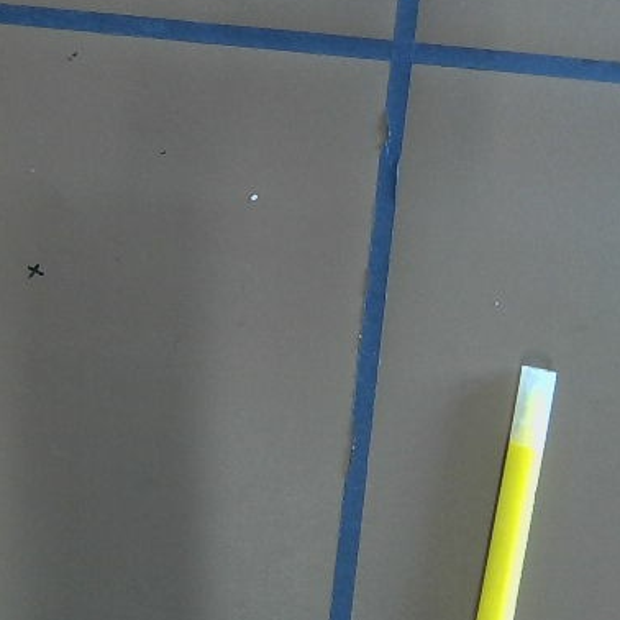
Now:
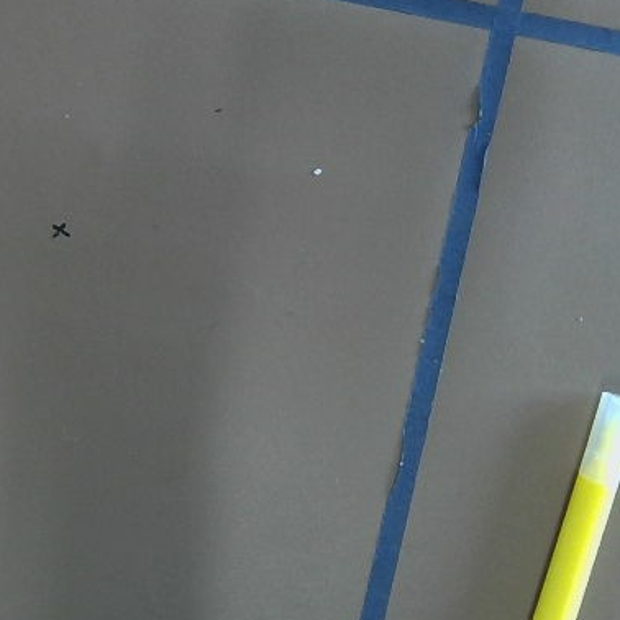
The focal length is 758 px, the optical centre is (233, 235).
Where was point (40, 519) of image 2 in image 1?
[39, 528]
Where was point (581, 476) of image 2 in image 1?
[512, 442]
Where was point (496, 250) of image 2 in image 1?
[415, 250]
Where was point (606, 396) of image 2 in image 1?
[525, 369]
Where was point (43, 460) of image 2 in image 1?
[37, 475]
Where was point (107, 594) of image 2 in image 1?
[105, 591]
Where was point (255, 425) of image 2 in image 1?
[221, 426]
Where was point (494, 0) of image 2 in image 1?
[391, 36]
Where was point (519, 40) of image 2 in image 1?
[415, 67]
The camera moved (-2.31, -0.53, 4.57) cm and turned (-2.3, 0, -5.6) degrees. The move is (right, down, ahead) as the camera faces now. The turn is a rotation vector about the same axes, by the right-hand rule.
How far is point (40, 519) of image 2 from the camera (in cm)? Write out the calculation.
Same point in image 1: (39, 528)
Lens distortion: small
With the camera's turn undone = (39, 528) rotated by (2.3, 0, 5.6) degrees = (16, 474)
Disparity in y = 474 - 519 = -45 px
Pixels from centre = 474 - 235 = 239 px
Depth = (focal length * move down - pixels from centre * move ahead) / disparity = (758 * (-0.53) - 239 * 4.57) / (-45) = (-401.74 - 1092.23) / (-45) = -1493.97 / (-45) = 33.2 cm
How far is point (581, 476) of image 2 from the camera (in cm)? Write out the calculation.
Same point in image 1: (512, 442)
Lens distortion: small
With the camera's turn undone = (512, 442) rotated by (2.3, 0, 5.6) degrees = (489, 436)
Disparity in x = 489 - 581 = -92 px
Pixels from centre = 489 - 233 = 256 px
Depth = (focal length * move right - pixels from centre * move ahead) / disparity = (758 * (-2.31) - 256 * 4.57) / (-92) = (-1750.98 - 1169.92) / (-92) = -2920.9 / (-92) = 31.7 cm
